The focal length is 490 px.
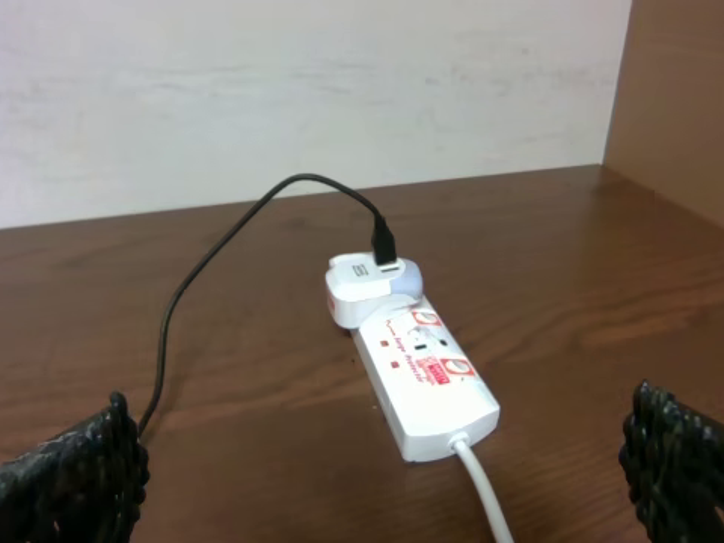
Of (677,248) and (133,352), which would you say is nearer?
(133,352)

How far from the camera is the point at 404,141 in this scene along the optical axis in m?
0.61

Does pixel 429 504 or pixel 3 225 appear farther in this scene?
pixel 3 225

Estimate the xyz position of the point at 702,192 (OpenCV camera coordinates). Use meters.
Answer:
(0.385, -0.090, 0.541)

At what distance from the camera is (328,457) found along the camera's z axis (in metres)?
0.29

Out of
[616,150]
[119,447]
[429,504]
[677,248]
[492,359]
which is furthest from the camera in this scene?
[616,150]

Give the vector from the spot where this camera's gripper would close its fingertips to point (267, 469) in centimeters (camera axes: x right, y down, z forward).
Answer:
(-5.6, 8.0, 18.7)

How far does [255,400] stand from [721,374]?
32.7 centimetres

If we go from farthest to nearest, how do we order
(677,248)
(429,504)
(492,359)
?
(677,248) > (492,359) > (429,504)

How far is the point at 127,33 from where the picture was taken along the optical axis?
487 mm

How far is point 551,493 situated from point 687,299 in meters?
0.25

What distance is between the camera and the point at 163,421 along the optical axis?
31.3 cm

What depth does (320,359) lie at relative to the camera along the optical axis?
359 millimetres

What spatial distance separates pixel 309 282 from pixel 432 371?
0.568 ft

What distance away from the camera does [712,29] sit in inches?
19.40

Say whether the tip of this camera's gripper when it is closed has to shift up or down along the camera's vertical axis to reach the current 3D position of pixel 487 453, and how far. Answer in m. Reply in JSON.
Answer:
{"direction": "down", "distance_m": 0.074}

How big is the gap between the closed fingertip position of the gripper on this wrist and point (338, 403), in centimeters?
23.5

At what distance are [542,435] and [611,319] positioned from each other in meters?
0.15

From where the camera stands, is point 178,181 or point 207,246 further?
point 178,181

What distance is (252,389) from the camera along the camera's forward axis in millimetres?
336

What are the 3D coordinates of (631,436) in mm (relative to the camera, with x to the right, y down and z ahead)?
(49, 30, 87)

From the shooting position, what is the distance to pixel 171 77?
0.52 m

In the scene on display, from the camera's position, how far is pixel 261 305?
0.42 meters

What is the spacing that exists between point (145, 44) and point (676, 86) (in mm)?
583

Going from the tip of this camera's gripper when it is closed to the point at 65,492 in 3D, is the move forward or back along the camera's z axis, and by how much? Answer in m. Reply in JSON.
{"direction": "back", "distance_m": 0.019}

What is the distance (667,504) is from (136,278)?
0.46 meters

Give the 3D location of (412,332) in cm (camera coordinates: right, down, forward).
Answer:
(3.5, 4.2, 33.8)
